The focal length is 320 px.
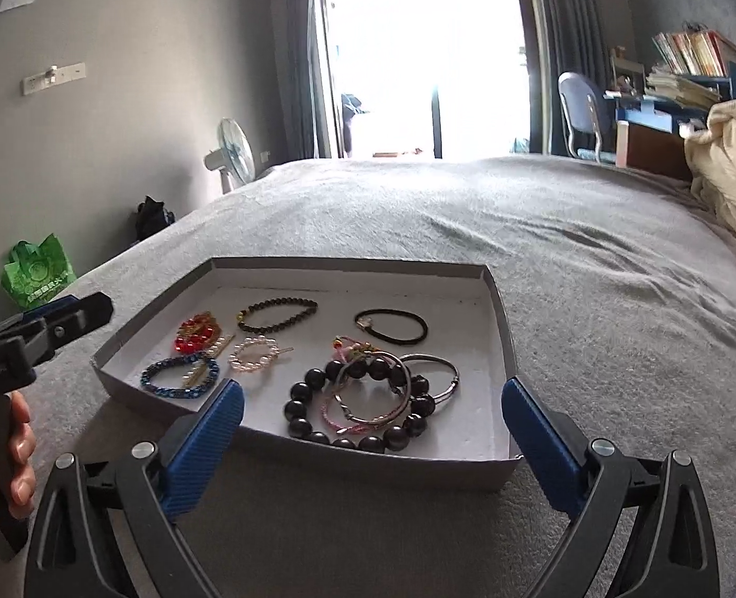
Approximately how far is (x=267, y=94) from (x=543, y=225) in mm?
2493

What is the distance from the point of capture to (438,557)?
109 mm

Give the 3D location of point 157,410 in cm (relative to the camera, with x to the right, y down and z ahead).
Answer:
(-13.4, 7.1, 16.4)

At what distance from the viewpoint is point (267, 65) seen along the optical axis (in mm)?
1999

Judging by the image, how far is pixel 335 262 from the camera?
304 millimetres

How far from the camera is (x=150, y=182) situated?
1.340 metres

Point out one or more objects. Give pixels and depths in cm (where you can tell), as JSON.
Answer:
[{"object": "grey bedspread", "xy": [608, 275], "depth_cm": 28.9}, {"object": "shallow grey box", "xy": [496, 311], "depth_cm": 22.4}, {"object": "big black bead bracelet", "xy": [358, 405]}, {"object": "thin black band", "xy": [392, 326]}]

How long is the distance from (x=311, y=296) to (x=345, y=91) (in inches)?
116.39

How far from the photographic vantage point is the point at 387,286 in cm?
30.0

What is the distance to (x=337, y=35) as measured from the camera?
7.175ft

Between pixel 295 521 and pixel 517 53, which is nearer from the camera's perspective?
pixel 295 521

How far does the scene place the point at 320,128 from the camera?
2304mm

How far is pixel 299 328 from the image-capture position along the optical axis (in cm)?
26.9

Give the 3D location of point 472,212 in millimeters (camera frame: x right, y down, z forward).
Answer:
(173, -144, 501)

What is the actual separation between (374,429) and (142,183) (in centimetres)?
174.2

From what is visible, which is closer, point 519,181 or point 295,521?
point 295,521

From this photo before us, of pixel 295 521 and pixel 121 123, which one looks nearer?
pixel 295 521

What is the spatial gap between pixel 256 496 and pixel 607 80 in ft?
8.540
